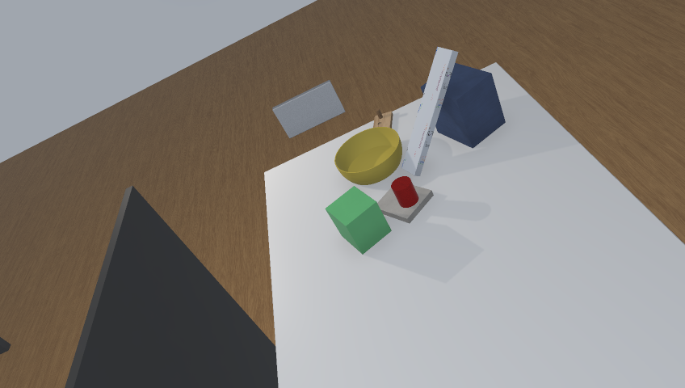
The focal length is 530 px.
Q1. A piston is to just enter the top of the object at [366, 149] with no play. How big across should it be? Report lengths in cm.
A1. about 14.6 cm

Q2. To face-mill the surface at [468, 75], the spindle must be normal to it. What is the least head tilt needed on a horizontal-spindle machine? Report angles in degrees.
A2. about 90 degrees

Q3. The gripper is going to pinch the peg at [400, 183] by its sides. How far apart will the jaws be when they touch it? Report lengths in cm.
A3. about 3.9 cm

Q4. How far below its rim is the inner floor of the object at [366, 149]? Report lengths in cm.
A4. about 4.4 cm

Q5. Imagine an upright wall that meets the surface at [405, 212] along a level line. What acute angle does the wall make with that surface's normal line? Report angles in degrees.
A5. about 2 degrees

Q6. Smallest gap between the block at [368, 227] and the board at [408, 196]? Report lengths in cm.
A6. about 1.1 cm

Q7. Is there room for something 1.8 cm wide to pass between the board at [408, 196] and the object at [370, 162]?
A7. yes

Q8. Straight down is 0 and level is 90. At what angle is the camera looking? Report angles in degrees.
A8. about 54 degrees

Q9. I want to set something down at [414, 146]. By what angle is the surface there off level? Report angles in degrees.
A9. about 46 degrees

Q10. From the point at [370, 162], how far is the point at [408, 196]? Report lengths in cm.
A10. about 21.2 cm

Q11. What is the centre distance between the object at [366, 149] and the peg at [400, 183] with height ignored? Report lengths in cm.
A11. about 17.8 cm

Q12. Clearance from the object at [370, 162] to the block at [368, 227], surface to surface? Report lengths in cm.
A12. about 7.7 cm

